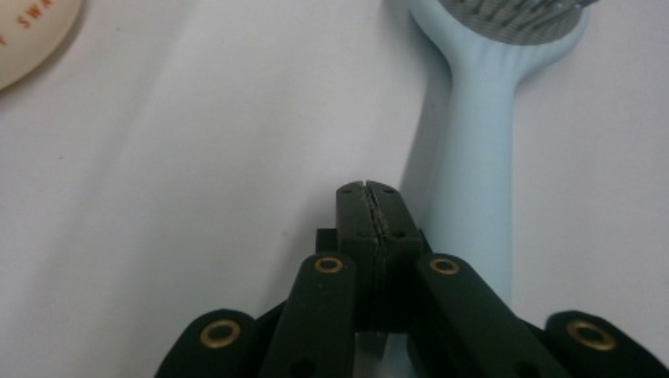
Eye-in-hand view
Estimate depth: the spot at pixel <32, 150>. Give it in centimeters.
11.6 centimeters.

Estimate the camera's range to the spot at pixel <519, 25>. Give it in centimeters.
12.2 centimeters.

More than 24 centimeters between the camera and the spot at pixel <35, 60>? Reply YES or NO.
NO.

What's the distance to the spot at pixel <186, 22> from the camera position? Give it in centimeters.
13.6 centimeters.

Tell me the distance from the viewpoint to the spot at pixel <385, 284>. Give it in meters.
0.077 meters.

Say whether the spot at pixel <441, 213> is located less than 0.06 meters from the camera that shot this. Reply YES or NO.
NO.

